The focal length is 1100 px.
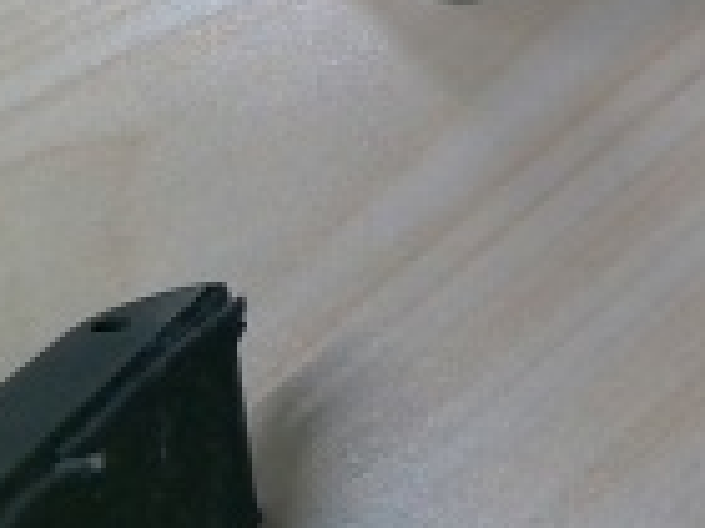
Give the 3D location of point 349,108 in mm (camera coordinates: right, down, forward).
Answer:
(0, -17, 125)

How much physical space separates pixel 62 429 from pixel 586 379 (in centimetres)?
5.1

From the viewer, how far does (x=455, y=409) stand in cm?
10.6

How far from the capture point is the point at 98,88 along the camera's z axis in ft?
0.435

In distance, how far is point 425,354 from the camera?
0.359 ft

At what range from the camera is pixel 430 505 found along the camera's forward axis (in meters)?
0.102

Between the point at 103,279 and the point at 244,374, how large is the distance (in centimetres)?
1.9

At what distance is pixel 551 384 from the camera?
0.345 feet

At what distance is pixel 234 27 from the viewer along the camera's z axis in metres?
0.133

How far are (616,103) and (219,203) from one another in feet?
0.145

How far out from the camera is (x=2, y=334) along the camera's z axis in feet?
0.393

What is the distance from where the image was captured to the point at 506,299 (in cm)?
11.0

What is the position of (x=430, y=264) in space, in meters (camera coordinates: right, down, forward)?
(0.008, 0.000, 0.114)

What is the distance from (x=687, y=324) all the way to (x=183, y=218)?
0.054 meters

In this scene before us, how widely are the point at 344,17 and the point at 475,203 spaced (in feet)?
0.099

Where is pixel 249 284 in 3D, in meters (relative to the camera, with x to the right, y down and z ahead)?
(-0.010, 0.002, 0.117)

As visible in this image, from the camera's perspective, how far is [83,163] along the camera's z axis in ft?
0.420
